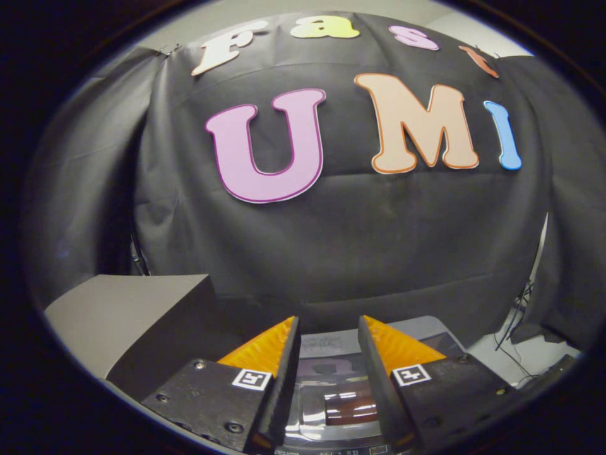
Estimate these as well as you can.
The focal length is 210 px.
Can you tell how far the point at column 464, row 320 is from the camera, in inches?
17.5 in
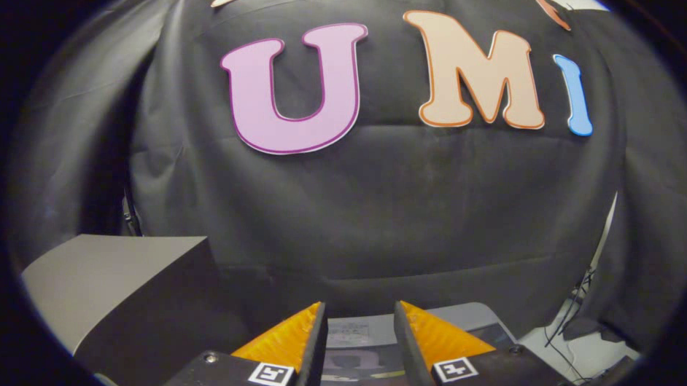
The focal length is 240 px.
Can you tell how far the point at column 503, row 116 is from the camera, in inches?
17.0 in
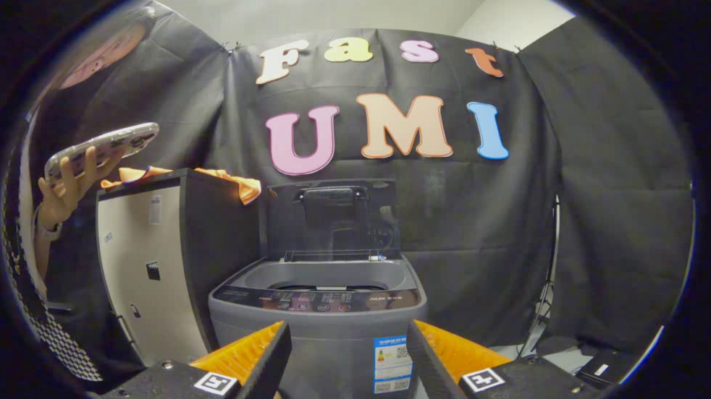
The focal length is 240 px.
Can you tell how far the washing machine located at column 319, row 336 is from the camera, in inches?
10.6 in
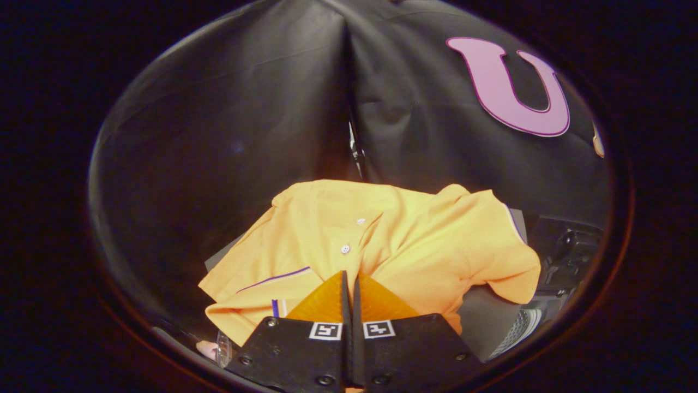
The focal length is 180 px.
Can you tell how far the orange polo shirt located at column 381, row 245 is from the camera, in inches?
5.8 in
